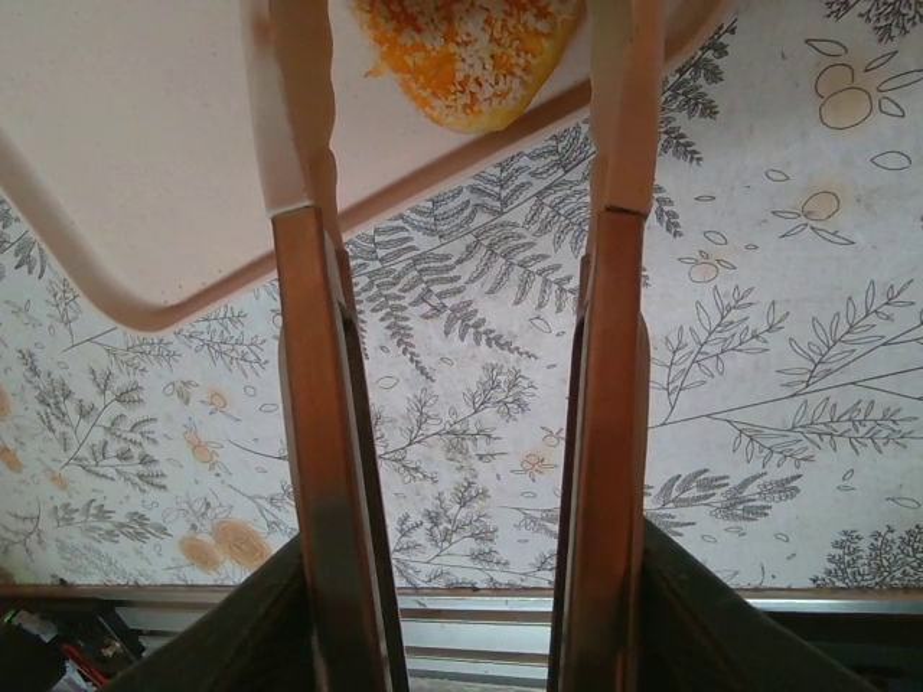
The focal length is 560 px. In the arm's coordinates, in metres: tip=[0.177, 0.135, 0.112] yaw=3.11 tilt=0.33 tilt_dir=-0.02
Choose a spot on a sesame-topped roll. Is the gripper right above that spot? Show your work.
Sesame-topped roll: pixel (467, 51)
Spot straight below the gripper: (475, 539)
Error right in the picture ≈ -0.023 m
Error up in the picture ≈ 0.075 m
Picture right, in the arm's axes = (cos(yaw), sin(yaw)) = (cos(3.11), sin(3.11)) = (-1.000, 0.032)
Picture up, in the arm's axes = (-sin(yaw), cos(yaw)) = (-0.032, -1.000)
Move = error right * picture right + error up * picture up = -0.023 * (-1.000, 0.032) + 0.075 * (-0.032, -1.000) = (0.021, -0.076) m
Target = tip + move = (0.177, 0.135) + (0.021, -0.076) = (0.198, 0.059) m
Length of the move = sqrt(0.021^2 + (-0.076)^2) = 0.079 m
Lined up (within 0.02 m)? 0.079 >= 0.02, so no
